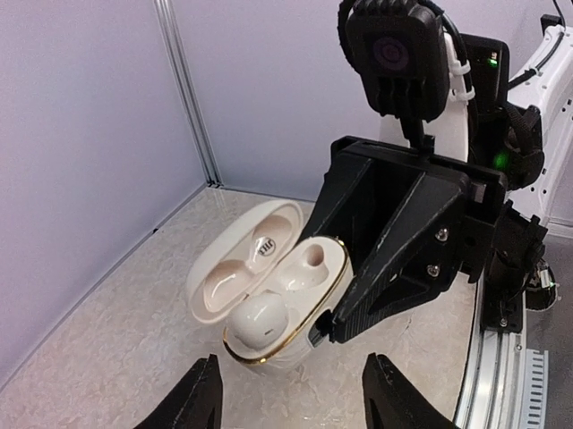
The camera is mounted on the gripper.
- Judging by the photo, are the gripper fingertips left of the white charging case at pixel (253,259) or right of it?
A. right
B. left
- A
- Is the shortest distance from the white earbud at pixel (260,319) to the gripper's pointing ray at most 0.042m?
A. Yes
B. No
- A
- Moving 0.04m along the pointing direction, do the gripper's fingertips overshoot the white charging case at pixel (253,259)?
A. No
B. Yes
- B
